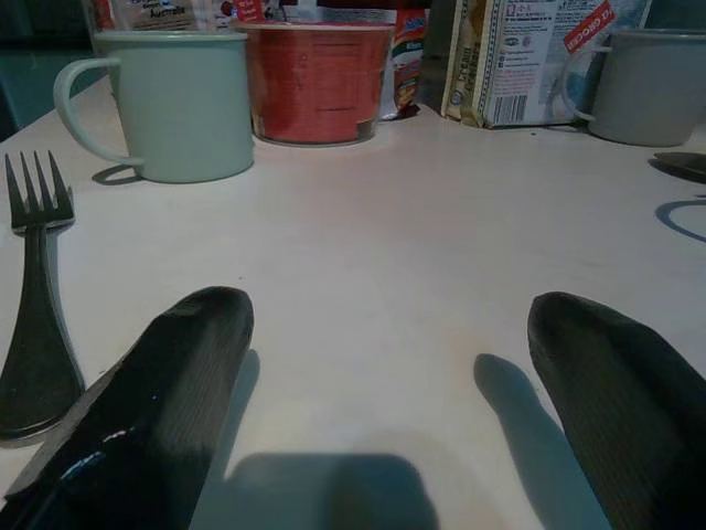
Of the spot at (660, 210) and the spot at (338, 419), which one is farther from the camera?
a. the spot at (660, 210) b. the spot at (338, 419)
a.
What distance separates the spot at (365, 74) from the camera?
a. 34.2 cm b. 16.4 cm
a.
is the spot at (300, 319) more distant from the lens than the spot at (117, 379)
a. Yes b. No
a.
